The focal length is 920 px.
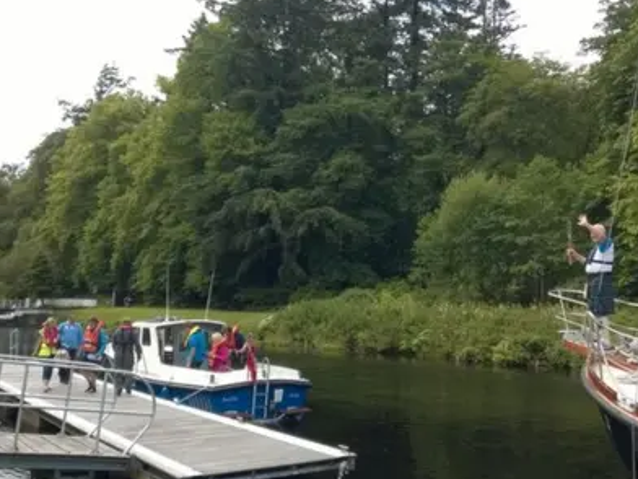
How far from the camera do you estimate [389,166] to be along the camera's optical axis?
6880 cm

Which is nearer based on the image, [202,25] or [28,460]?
[28,460]

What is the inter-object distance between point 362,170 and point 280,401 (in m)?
45.1

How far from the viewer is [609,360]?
52.4ft

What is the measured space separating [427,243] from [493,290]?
606 centimetres

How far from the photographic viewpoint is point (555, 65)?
6090 cm

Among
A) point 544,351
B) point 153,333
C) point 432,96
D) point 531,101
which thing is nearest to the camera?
point 153,333

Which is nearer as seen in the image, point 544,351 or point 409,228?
point 544,351

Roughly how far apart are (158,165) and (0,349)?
1034 inches

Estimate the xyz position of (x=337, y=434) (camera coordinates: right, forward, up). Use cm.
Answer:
(44, 2163, -458)

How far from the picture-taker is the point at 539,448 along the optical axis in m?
19.6

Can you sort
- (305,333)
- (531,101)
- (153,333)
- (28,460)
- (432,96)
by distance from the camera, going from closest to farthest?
(28,460), (153,333), (305,333), (531,101), (432,96)

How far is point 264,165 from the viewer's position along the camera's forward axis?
2695 inches

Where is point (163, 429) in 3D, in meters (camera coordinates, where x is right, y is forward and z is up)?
(-2.91, 17.41, -3.56)

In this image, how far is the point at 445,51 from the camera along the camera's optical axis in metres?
68.1

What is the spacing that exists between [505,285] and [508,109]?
1576 centimetres

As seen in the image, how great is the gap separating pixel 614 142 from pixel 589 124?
50.9 ft

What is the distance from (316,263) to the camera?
6597 centimetres

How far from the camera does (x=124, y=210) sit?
2985 inches

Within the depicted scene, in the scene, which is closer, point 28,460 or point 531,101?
point 28,460

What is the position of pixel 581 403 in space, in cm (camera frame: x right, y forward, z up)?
(769, 2654, -479)

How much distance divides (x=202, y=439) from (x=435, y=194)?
50.2 metres

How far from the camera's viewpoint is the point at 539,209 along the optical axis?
4918 cm
